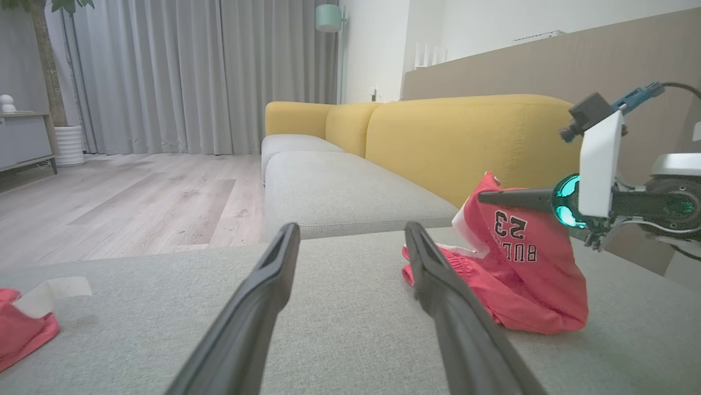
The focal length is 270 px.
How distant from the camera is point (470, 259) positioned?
0.308 metres

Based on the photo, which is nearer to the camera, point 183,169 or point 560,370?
point 560,370

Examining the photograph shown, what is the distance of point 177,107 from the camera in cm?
315.3

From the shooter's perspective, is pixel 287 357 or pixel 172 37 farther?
pixel 172 37

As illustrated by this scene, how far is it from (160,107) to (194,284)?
369.9cm

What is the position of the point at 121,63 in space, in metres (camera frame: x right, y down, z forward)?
(-2.550, -1.626, 2.846)

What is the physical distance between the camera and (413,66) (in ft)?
6.104

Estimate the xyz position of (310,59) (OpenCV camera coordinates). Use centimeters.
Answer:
(-51.9, -192.5, 340.7)

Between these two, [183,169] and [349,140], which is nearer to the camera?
[349,140]

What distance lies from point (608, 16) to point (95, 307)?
5.309 feet

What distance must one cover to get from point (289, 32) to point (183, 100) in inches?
60.21

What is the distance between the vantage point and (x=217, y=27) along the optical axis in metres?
2.994

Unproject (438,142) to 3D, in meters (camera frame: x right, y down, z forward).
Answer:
(0.325, -0.244, 0.983)

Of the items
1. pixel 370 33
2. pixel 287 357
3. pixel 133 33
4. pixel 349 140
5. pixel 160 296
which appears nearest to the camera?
pixel 287 357

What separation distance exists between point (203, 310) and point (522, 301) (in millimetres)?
326

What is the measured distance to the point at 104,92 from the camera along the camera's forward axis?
287.8 centimetres

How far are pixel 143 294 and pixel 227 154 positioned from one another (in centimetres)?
350.6

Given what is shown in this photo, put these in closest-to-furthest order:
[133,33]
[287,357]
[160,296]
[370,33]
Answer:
1. [287,357]
2. [160,296]
3. [370,33]
4. [133,33]

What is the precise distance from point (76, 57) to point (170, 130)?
3.731ft

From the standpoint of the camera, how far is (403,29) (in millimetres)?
1803

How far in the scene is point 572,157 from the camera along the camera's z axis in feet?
2.413

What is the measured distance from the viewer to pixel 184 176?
2.289 metres

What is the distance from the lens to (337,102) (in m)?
3.636
